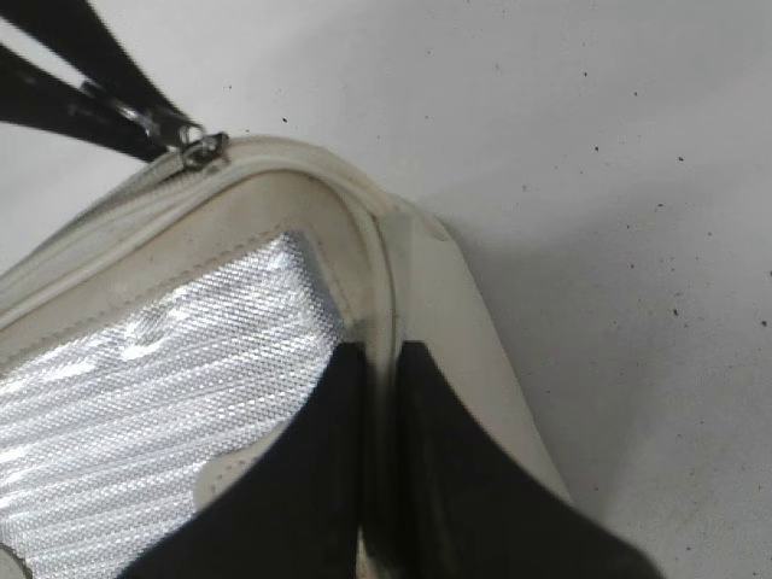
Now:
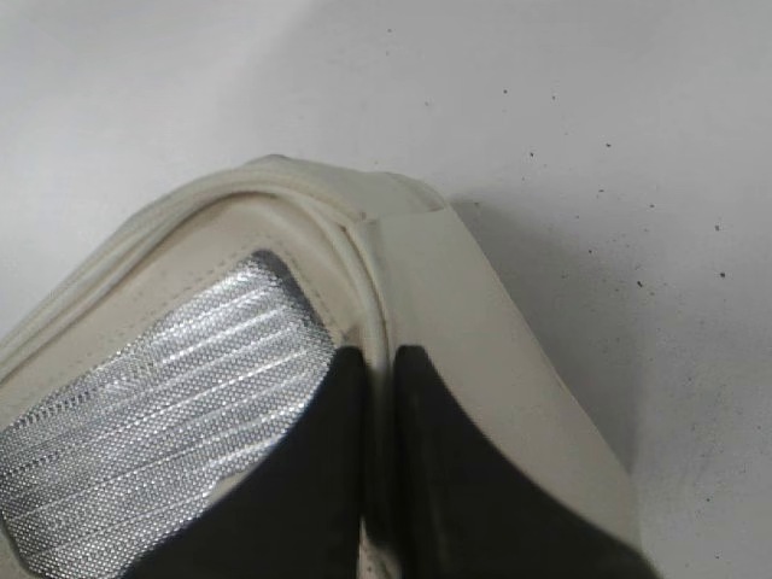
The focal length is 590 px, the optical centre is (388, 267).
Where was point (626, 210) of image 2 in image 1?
[682, 230]
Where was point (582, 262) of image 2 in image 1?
[620, 274]
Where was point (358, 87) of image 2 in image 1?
[424, 29]
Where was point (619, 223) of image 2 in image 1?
[670, 243]
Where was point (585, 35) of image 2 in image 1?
[686, 32]
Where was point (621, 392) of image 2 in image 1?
[627, 419]
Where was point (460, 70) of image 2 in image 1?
[540, 37]
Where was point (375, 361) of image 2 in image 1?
moved
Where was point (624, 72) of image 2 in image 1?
[718, 83]
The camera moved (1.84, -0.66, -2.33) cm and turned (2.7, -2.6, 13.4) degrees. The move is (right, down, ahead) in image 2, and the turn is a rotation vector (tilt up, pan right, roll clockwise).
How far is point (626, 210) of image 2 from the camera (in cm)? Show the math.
Same point in image 1: (682, 230)
Lens distortion: small
Without the rotation = (682, 230) rotated by (-2.7, 2.6, -13.4) degrees = (701, 186)
Shift in x = 701 − 626 = 75 px
Pixels from centre = 701 − 388 = 313 px
Depth = (focal length × move right − pixels from centre × move ahead) ÷ shift = (590 × 1.84 − 313 × (-2.33)) ÷ 75 = (1085.6 − (-729.29)) ÷ 75 = 1814.89 ÷ 75 = 24.2 cm
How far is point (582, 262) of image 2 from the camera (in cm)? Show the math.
Same point in image 1: (620, 274)
Lens distortion: small
Without the rotation = (620, 274) rotated by (-2.7, 2.6, -13.4) degrees = (650, 244)
Shift in x = 650 − 582 = 68 px
Pixels from centre = 650 − 388 = 262 px
Depth = (focal length × move right − pixels from centre × move ahead) ÷ shift = (590 × 1.84 − 262 × (-2.33)) ÷ 68 = (1085.6 − (-610.46)) ÷ 68 = 1696.06 ÷ 68 = 24.9 cm
